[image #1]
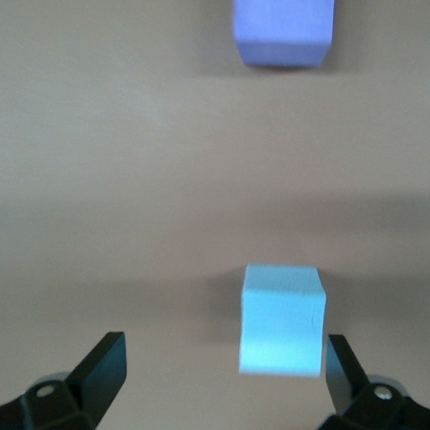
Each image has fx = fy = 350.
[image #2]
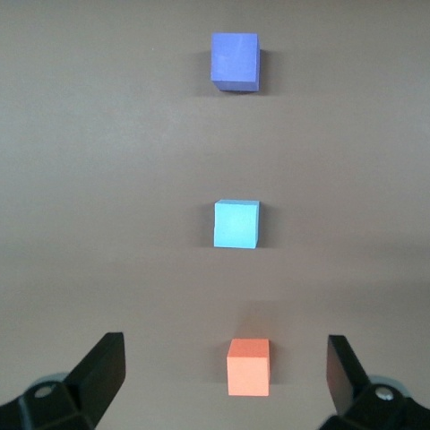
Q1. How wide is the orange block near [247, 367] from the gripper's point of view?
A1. ~2.5 inches

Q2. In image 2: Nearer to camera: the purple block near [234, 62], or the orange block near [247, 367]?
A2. the purple block

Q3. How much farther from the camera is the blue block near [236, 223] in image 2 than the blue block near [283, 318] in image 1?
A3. 9.4 inches

